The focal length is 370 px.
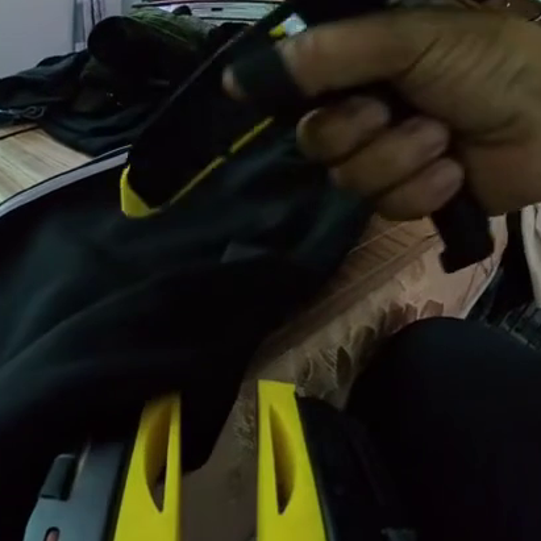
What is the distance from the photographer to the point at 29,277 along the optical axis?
0.323 metres

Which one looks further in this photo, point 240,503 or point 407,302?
point 407,302

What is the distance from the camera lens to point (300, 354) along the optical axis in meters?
0.361

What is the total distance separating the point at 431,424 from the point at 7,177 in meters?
0.837

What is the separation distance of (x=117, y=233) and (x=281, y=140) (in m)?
0.317

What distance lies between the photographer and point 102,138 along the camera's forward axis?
2.625 feet

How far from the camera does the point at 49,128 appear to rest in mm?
924

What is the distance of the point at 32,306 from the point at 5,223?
6.42 inches

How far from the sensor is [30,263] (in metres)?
0.340

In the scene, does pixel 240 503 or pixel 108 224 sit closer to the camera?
pixel 240 503

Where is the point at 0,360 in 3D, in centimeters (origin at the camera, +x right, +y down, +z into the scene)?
(-21.4, 5.8, 24.0)

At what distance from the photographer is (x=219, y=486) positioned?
276 millimetres

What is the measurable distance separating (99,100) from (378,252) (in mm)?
868

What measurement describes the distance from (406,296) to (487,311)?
39.51 inches

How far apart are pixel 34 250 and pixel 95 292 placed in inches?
4.67

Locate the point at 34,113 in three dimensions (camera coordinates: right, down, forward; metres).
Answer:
(-0.678, -0.534, 0.984)

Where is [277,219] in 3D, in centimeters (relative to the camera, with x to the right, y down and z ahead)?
(0.8, -6.1, 45.2)

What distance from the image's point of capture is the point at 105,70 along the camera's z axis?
0.892 m

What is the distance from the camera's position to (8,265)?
1.099ft

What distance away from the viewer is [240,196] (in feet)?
1.608
